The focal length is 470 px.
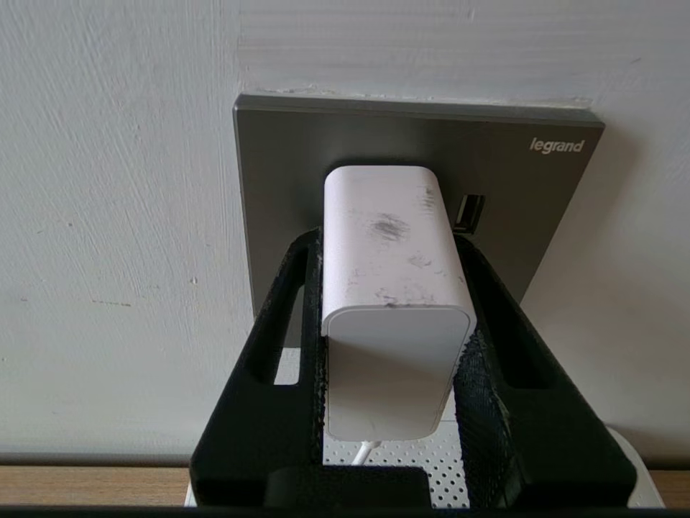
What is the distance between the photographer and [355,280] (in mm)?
87

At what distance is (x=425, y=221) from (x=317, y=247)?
29mm

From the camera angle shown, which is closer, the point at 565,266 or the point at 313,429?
the point at 313,429

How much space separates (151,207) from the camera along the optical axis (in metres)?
0.137

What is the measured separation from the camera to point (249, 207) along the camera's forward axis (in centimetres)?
12.3

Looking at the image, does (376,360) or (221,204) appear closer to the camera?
(376,360)

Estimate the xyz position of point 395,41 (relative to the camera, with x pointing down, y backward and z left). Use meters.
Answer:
(-0.050, -0.108, -0.012)

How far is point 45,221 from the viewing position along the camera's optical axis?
14.0 centimetres

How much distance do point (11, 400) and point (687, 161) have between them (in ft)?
0.894

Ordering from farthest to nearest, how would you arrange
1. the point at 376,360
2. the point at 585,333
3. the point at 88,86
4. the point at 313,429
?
the point at 585,333 > the point at 88,86 > the point at 376,360 > the point at 313,429

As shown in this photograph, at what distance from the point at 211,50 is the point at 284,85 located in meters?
0.018

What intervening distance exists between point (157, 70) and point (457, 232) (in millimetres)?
87

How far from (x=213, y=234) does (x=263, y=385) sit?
78 millimetres

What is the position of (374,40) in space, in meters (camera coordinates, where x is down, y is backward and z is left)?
(-0.050, -0.108, -0.007)

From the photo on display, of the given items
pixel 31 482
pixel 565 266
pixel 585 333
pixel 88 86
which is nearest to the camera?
pixel 88 86

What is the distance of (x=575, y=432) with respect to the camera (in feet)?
0.228

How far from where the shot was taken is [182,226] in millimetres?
142

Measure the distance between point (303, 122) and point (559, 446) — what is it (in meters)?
0.082

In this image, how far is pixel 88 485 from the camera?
226 millimetres

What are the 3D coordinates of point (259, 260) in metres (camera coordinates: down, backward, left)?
(0.000, -0.136, 0.025)

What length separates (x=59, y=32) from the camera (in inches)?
4.21

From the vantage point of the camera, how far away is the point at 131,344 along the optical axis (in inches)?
7.09

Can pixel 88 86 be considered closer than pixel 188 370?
Yes
